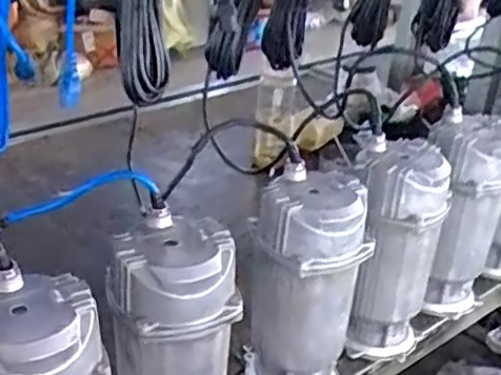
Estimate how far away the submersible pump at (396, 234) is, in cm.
91.1
